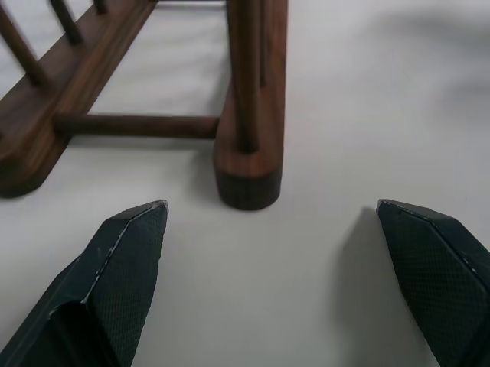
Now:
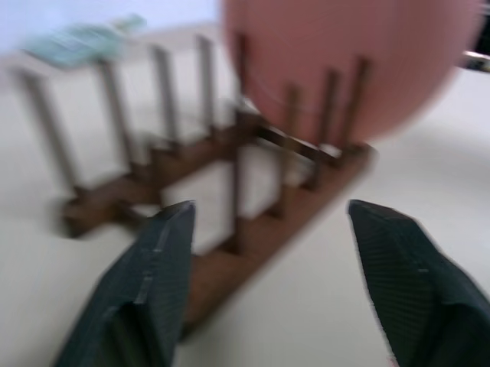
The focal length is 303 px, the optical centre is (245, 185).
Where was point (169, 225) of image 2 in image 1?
on the gripper
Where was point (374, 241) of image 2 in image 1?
on the gripper
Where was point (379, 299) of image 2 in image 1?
on the gripper
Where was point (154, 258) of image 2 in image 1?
on the gripper
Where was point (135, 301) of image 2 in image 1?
on the gripper
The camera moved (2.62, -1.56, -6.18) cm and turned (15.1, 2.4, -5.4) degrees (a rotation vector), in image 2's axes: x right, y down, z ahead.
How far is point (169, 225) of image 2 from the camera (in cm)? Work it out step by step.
Match in image 1: it moves with the camera, so can't triangulate
Depth: about 7.9 cm
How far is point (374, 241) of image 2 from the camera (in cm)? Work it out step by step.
Match in image 1: it moves with the camera, so can't triangulate
Depth: about 8.4 cm
